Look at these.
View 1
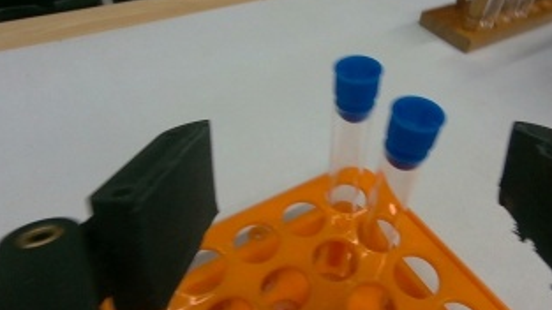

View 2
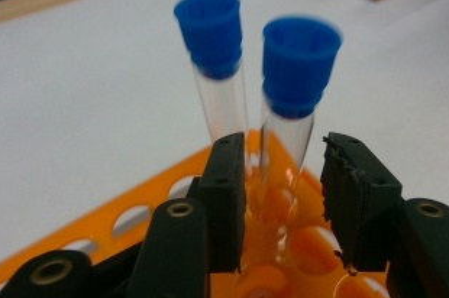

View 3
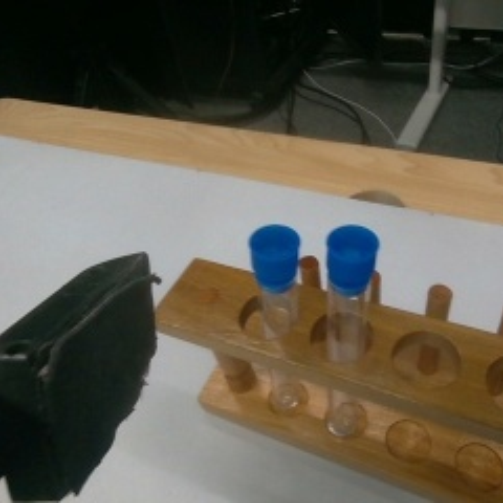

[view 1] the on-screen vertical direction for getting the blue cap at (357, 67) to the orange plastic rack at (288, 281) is down
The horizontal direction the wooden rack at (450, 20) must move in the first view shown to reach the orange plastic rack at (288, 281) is left.
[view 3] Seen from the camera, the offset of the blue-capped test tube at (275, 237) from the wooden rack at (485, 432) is 7 cm to the left, 6 cm up and 0 cm forward.
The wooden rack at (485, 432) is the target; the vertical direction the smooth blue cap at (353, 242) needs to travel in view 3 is down.
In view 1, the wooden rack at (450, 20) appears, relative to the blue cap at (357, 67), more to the right.
